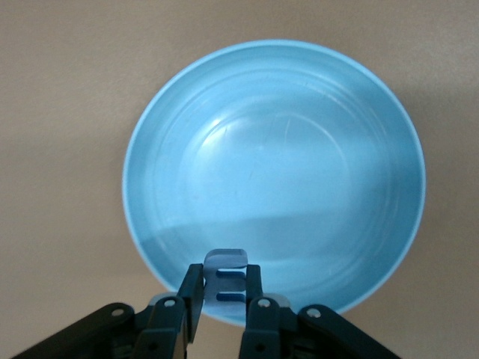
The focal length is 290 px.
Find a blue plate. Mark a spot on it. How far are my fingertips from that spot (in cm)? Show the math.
Where the fingertips would meet: at (223, 292), depth ~ 16.4 cm
Blue plate: at (275, 151), depth ~ 20.7 cm
Ahead = object depth - fingertip depth = 20.7 - 16.4 = 4.3 cm
Right of the fingertips ~ 3.4 cm
Down from the fingertips ~ -8.4 cm
Total distance = sqrt(ahead**2 + right**2 + down**2) = sqrt(4.3**2 + 3.4**2 + (-8.4)**2) = 10.0 cm
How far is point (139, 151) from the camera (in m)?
0.194
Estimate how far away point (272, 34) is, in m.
0.193
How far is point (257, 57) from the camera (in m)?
0.180
